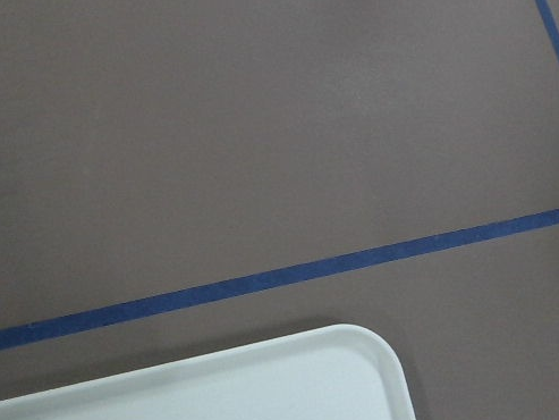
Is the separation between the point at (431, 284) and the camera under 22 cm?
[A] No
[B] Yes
A
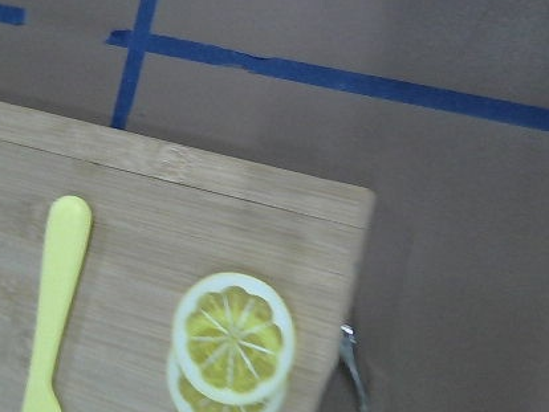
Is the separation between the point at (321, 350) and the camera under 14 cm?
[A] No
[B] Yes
A
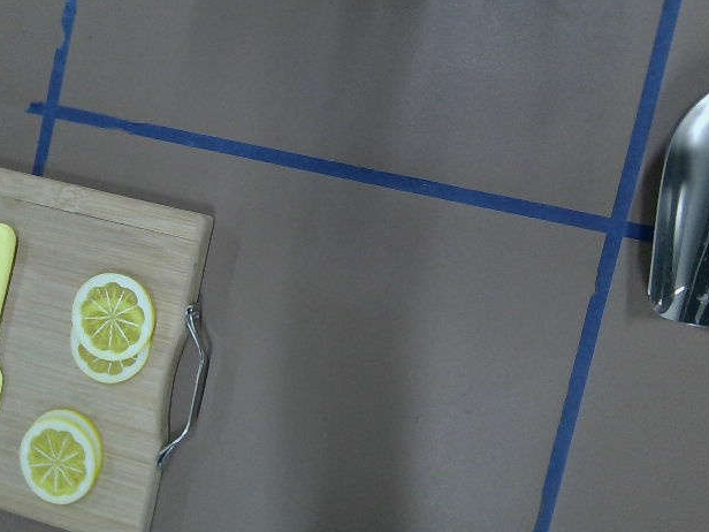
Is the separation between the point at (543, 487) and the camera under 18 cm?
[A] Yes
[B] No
B
